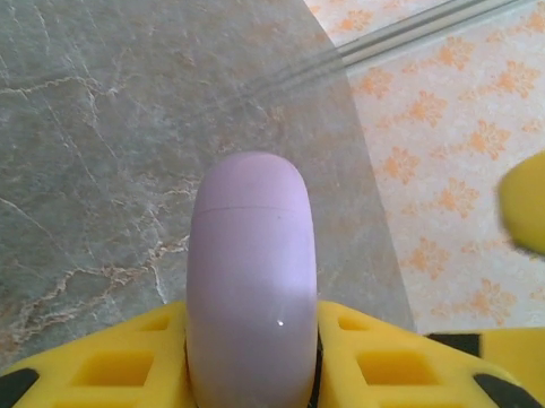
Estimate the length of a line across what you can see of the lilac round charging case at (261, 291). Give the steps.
Real span ≈ 1.9 cm
Endpoints: (187, 291), (316, 291)
Span in pixels = 316 − 187 = 129 px
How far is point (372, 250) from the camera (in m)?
0.464
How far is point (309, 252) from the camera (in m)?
0.067
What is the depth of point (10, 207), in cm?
11.0
